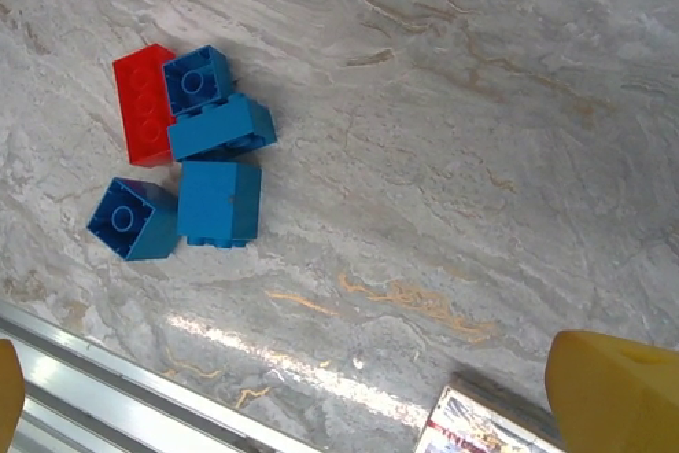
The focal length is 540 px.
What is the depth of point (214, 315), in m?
0.294
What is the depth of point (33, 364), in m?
0.336
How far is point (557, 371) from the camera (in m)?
0.091
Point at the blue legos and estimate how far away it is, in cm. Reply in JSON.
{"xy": [220, 201], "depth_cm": 26.6}
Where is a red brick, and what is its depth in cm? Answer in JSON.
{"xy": [140, 111], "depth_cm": 30.2}
